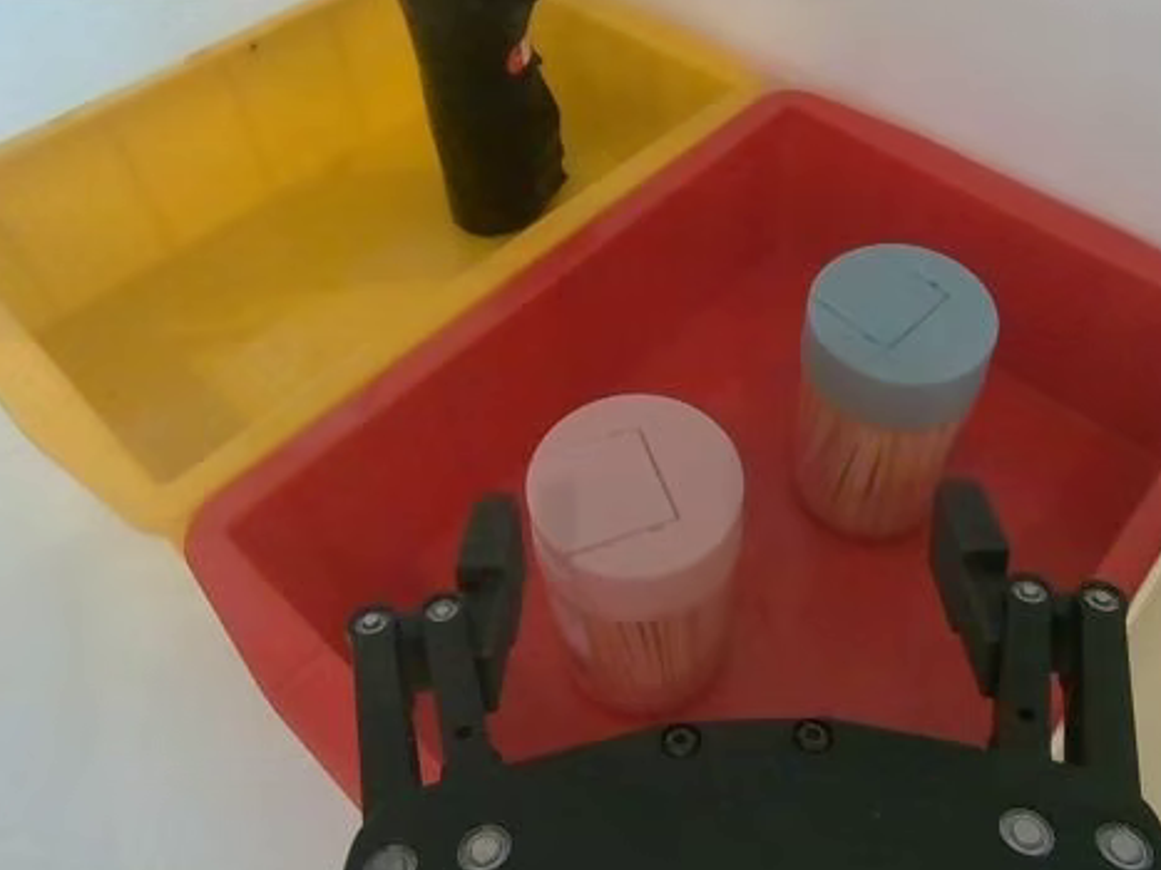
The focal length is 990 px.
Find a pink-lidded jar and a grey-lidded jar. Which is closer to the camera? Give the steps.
Pink-lidded jar: at (635, 478), depth ≈ 22.4 cm
Grey-lidded jar: at (898, 326), depth ≈ 25.4 cm
Compare the depths: 22.4 < 25.4
Closer: pink-lidded jar
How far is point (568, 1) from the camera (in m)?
0.391
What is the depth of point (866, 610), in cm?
28.9
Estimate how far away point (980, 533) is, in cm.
15.7
